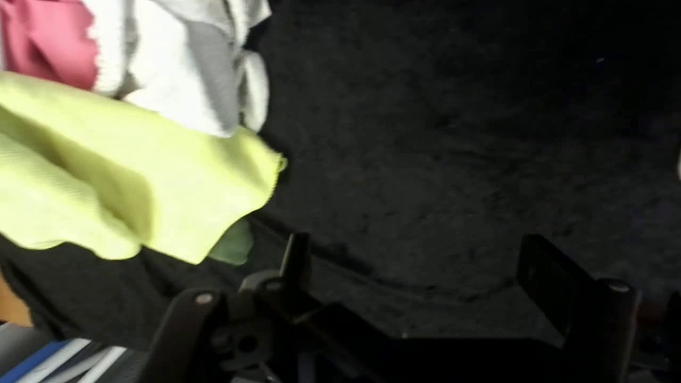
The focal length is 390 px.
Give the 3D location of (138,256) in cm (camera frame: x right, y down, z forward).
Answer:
(-23.7, 7.3, 45.2)

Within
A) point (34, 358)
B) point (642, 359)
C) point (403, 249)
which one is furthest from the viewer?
point (34, 358)

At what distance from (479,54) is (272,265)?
0.890ft

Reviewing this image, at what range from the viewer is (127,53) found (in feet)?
0.80

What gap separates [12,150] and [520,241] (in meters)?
0.35

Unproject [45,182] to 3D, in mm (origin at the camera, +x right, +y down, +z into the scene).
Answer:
(-187, -7, 246)

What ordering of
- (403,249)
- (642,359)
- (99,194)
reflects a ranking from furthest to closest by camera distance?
(403,249) → (99,194) → (642,359)

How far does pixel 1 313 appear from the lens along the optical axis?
603 mm

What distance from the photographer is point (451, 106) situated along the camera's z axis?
0.28 metres

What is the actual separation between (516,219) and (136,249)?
0.31 meters

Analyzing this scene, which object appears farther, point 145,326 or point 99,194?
point 145,326

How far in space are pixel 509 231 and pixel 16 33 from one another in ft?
1.22

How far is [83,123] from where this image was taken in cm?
25.2

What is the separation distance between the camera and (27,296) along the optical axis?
1.797 feet

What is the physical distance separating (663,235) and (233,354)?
0.30 m

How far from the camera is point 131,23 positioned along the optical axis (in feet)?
0.80

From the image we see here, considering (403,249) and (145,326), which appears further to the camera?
(145,326)

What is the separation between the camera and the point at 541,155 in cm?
27.3

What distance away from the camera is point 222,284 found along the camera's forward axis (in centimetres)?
43.5

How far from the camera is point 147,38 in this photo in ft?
0.79

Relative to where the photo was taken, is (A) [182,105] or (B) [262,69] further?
(B) [262,69]

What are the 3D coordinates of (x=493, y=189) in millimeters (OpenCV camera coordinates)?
(114, -4, 294)

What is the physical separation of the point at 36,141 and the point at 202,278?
0.23 m
